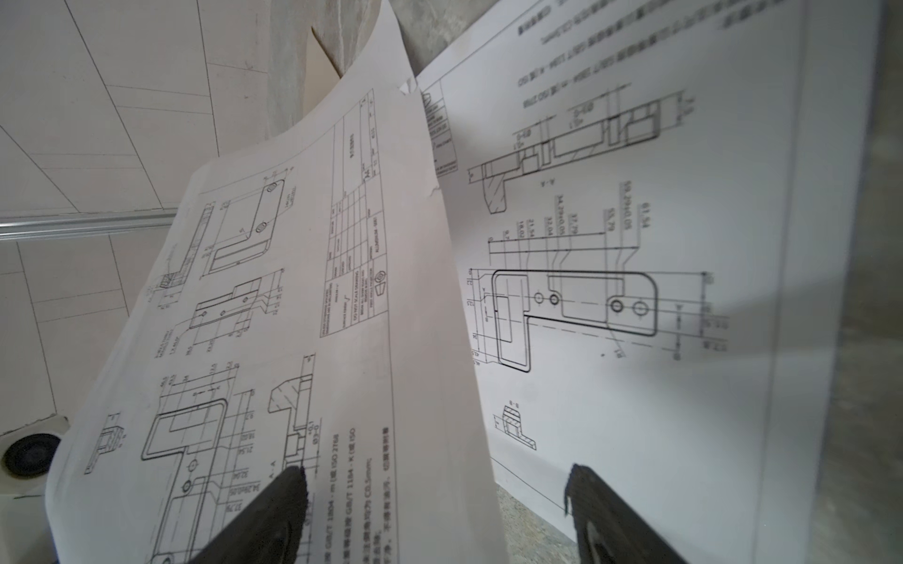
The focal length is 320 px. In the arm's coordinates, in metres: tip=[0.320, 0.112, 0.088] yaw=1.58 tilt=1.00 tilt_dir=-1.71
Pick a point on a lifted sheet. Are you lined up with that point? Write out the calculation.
Lifted sheet: pixel (292, 292)
Where the gripper would land, going straight down: (434, 479)
Error right in the image ≈ -0.093 m
Error up in the image ≈ 0.033 m
Image right, in the arm's axes = (cos(yaw), sin(yaw)) = (cos(1.58), sin(1.58)) = (-0.009, 1.000)
Image up, in the arm's axes = (-sin(yaw), cos(yaw)) = (-1.000, -0.009)
Move = error right × image right + error up × image up = -0.093 × (-0.009, 1.000) + 0.033 × (-1.000, -0.009) = (-0.032, -0.093) m
Goal = tip + move = (0.320, 0.112) + (-0.032, -0.093) = (0.288, 0.019) m
Length of the move = √((-0.032)² + (-0.093)²) = 0.098 m
Lined up (within 0.02 m)? 0.098 ≥ 0.02, so no
